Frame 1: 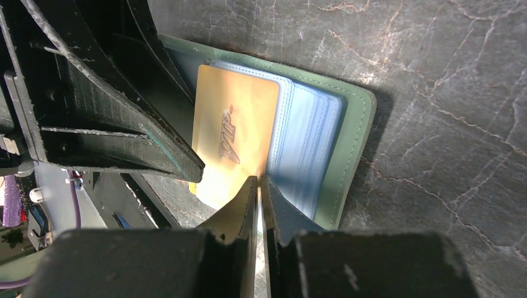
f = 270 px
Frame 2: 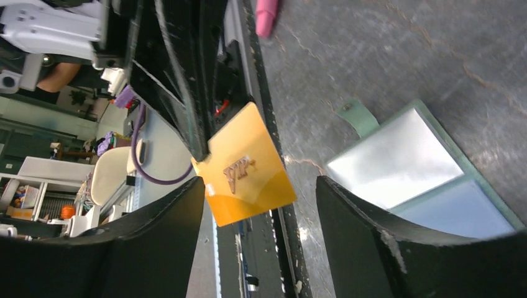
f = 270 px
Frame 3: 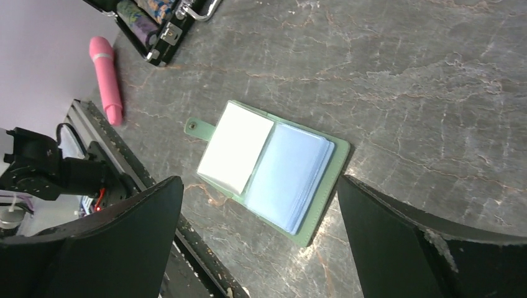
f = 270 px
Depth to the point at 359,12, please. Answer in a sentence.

From where the picture was taken, the point at 359,12 is about 26 cm away.

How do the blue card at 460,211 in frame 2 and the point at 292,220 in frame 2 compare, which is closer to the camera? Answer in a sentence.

Between the blue card at 460,211 in frame 2 and the point at 292,220 in frame 2, the one more in the foreground is the blue card at 460,211 in frame 2.

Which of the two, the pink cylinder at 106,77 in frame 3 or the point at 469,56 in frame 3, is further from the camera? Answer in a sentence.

Between the pink cylinder at 106,77 in frame 3 and the point at 469,56 in frame 3, the one lying at greater depth is the pink cylinder at 106,77 in frame 3.

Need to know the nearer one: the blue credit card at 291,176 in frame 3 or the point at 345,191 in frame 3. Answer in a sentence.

From the camera's viewpoint, the closer of the blue credit card at 291,176 in frame 3 and the point at 345,191 in frame 3 is the point at 345,191 in frame 3.

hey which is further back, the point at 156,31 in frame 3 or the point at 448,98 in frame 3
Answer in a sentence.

Between the point at 156,31 in frame 3 and the point at 448,98 in frame 3, the one lying at greater depth is the point at 156,31 in frame 3.

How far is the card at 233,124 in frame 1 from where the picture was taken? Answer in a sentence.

Seen from the camera, the card at 233,124 in frame 1 lies at a depth of 15 cm.

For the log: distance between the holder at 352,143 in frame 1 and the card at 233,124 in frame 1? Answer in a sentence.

The distance from the holder at 352,143 in frame 1 to the card at 233,124 in frame 1 is 7 cm.

